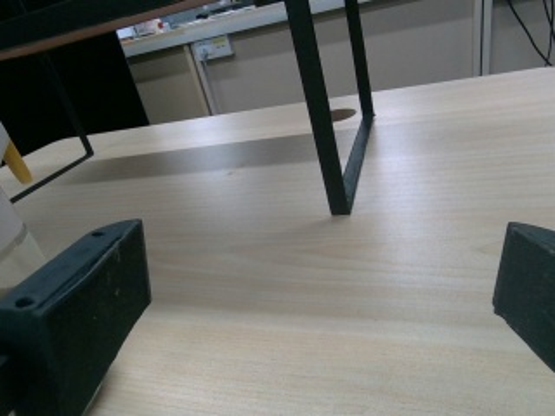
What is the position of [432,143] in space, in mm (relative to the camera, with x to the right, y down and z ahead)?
(161, -67, 386)

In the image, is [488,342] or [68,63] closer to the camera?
[488,342]

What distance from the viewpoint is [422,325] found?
18.9cm

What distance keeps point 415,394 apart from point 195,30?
1695 mm

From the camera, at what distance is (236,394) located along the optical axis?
0.178m

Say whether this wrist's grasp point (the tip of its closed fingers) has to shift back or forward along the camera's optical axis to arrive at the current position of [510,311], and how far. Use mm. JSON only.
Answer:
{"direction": "back", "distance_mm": 30}

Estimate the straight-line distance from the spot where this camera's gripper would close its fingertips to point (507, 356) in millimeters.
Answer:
120

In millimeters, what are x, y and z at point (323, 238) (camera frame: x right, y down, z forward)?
(34, 22, 279)

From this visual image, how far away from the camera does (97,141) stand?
74.2 cm

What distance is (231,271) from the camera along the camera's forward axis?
269 mm

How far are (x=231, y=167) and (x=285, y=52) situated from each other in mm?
1218

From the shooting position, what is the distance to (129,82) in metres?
1.450

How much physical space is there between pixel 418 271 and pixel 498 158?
169mm

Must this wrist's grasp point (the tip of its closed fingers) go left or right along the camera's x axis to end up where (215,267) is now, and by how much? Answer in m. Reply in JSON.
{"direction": "left", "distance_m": 0.056}

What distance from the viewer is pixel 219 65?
162.5 cm

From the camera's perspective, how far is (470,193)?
0.942ft

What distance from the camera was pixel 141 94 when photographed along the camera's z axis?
1.847 m

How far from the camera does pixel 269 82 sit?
5.246ft

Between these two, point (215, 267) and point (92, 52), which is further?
point (92, 52)

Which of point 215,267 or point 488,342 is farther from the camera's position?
point 215,267

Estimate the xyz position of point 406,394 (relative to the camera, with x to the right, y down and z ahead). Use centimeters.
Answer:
(5.5, 8.0, 15.9)

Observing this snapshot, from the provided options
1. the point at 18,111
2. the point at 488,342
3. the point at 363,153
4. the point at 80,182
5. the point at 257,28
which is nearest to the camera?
the point at 488,342

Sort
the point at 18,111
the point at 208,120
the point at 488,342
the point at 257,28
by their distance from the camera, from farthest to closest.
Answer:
the point at 257,28
the point at 18,111
the point at 208,120
the point at 488,342

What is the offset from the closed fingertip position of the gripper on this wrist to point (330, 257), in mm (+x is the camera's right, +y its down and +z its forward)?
(25, 27, 144)

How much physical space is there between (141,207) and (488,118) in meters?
0.392

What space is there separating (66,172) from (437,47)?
128.8 cm

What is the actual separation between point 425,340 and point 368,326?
0.094ft
